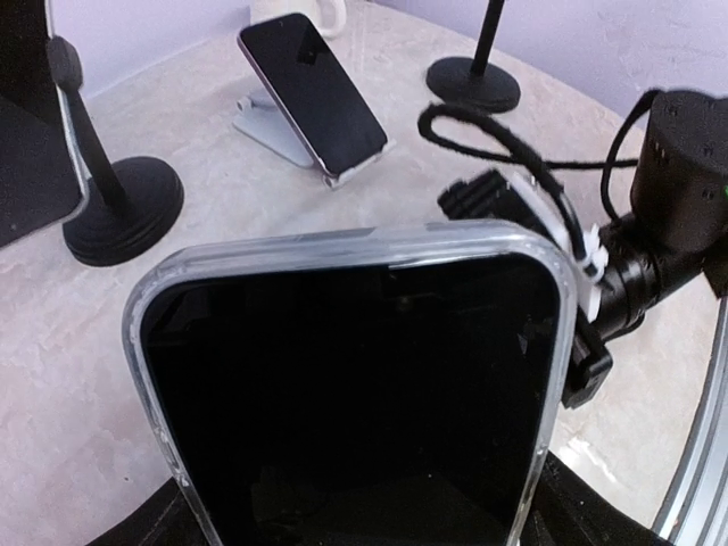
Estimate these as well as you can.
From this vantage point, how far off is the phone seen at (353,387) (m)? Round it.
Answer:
0.07 m
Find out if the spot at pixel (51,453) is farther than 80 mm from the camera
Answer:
Yes
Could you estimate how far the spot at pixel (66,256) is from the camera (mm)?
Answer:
267 mm
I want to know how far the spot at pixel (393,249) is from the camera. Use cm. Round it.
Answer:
6 cm
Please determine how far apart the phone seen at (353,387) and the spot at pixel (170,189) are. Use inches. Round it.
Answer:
11 in
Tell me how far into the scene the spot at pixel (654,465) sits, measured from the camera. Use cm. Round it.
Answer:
20 cm
